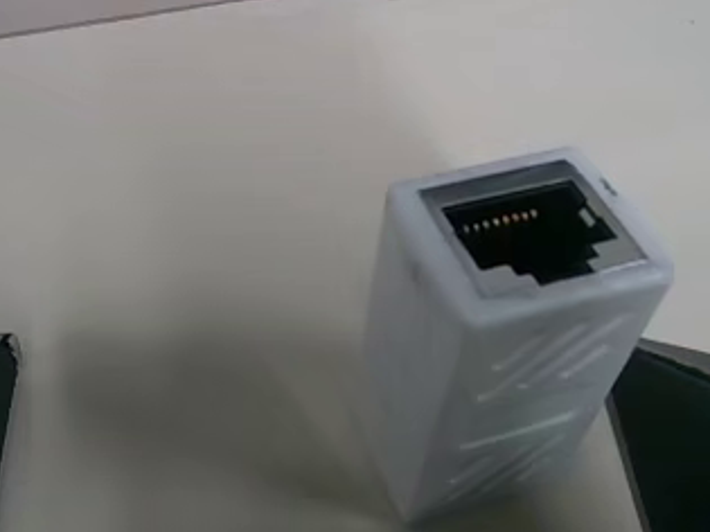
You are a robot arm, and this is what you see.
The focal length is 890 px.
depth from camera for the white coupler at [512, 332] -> ~3.1in
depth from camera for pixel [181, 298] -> ~4.4in
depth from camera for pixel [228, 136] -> ~5.3in
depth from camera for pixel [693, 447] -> ~3.3in
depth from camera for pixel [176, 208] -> ~4.8in
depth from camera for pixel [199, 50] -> ~5.8in
